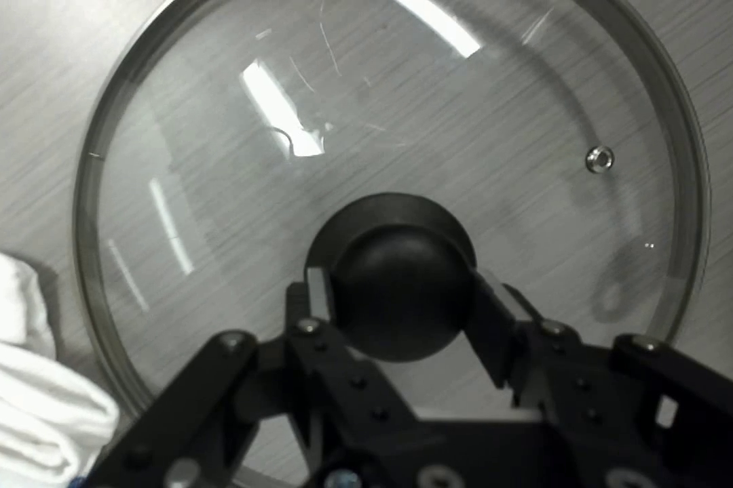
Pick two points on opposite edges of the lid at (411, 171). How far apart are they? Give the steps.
True size ≈ 26.0 cm
Endpoints: (74, 218), (698, 132)
Size in the image = √((698 - 74)² + (218 - 132)²) = 630 px
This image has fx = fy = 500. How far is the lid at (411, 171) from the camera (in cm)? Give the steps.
Depth = focal length × true size / size in the image = 500 × 26.0 / 630 = 20.6 cm
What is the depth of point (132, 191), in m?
0.21
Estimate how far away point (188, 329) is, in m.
0.23
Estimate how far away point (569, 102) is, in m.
0.21
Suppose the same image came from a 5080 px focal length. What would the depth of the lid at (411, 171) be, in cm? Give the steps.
Depth = focal length × true size / size in the image = 5080 × 26.0 / 630 = 209.7 cm
